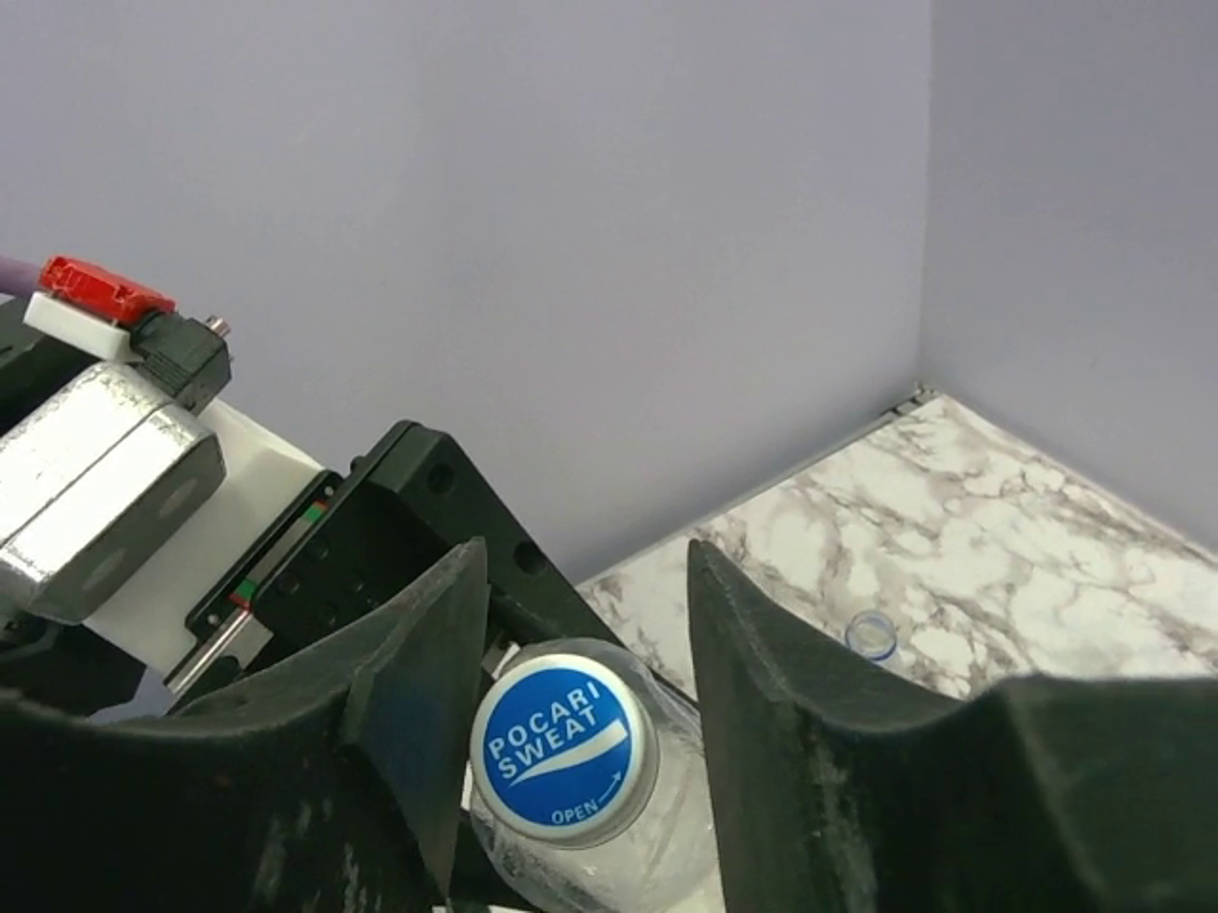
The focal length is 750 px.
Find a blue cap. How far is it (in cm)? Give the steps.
Location: (564, 759)
Endpoints: (564, 655), (564, 845)
Size in pixels = 845 - 655 = 190 px
Actual size: about 2.9 cm
Distance from the camera = focal length * actual size / size in pixels = 750 * 2.9 / 190 = 11.4 cm
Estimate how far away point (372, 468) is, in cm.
18.4
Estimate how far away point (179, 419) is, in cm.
13.8
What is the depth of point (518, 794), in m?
0.118
